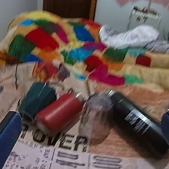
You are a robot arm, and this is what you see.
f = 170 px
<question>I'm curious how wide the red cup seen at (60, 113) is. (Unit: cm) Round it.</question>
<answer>6</answer>
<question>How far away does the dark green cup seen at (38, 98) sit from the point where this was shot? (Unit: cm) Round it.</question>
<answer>36</answer>
